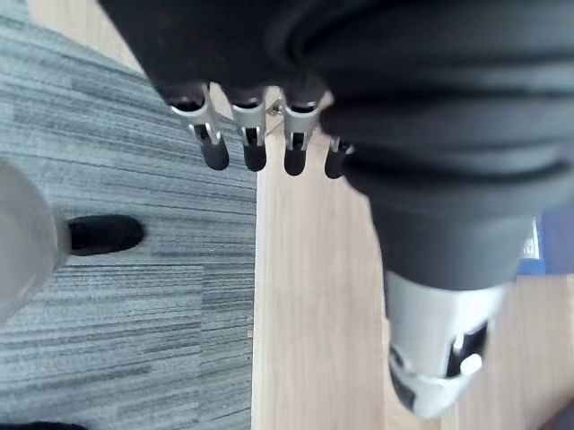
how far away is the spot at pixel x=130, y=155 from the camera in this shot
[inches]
20.5 inches or so.
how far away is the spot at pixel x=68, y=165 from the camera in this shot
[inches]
18.5 inches or so.
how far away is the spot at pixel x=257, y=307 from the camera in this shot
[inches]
23.8 inches or so.
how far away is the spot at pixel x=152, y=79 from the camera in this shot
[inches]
3.4 inches or so.
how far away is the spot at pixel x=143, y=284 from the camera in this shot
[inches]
20.2 inches or so.
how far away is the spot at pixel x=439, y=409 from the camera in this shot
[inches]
2.6 inches or so.
